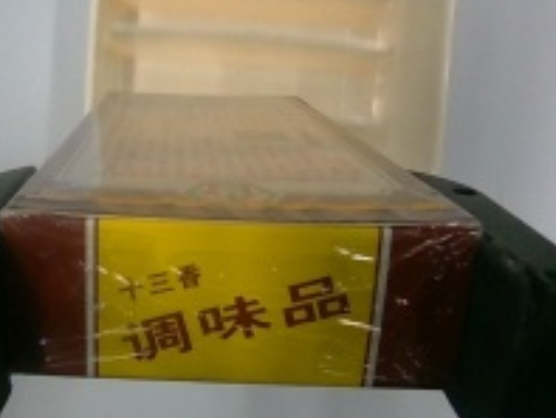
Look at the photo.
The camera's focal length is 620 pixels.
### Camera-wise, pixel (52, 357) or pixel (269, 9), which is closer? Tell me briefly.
I'd say pixel (52, 357).

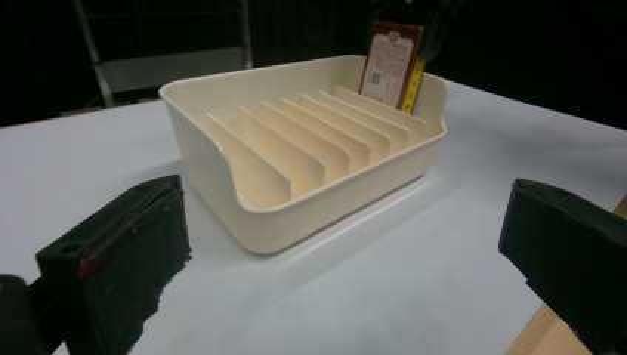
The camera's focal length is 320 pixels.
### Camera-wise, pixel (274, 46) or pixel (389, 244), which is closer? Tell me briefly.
I'd say pixel (389, 244).

